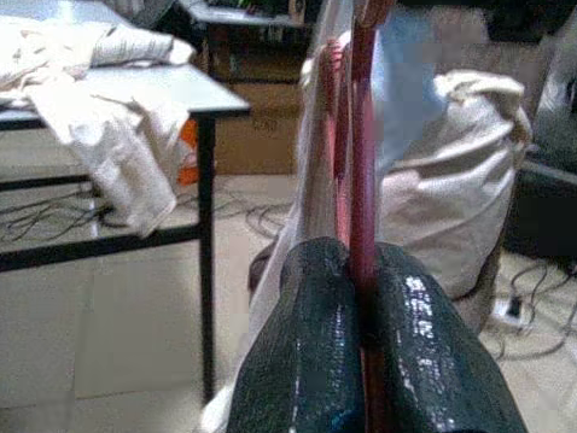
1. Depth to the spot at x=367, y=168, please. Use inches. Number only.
3.2
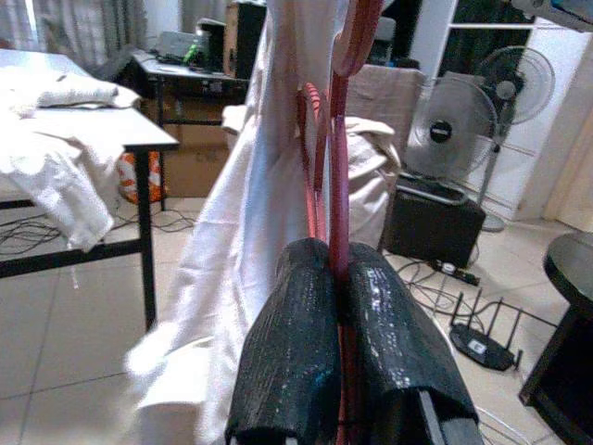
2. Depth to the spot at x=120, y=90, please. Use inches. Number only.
37.3
